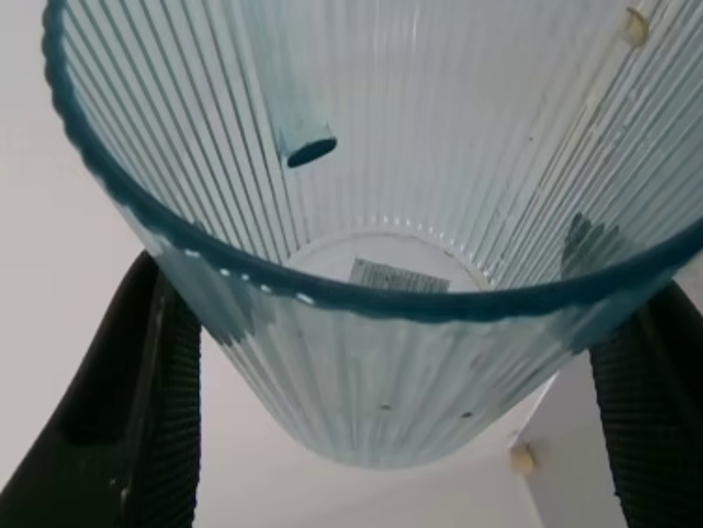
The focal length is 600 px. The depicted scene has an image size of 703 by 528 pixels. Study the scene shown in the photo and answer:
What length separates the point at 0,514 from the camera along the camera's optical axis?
6.8 cm

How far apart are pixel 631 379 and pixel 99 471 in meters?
0.078

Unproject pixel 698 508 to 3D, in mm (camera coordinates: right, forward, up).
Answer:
(44, 77, -31)

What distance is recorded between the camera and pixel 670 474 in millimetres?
83

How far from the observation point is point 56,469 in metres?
0.073

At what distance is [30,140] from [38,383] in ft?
0.940

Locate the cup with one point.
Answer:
[426, 183]

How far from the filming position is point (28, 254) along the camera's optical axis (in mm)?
467

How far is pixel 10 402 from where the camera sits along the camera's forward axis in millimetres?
589

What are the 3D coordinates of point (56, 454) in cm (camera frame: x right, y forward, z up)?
(-3.7, 7.4, -2.4)

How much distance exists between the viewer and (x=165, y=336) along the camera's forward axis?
0.089 meters

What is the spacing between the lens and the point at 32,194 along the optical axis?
16.87 inches

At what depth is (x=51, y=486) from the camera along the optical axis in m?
0.071
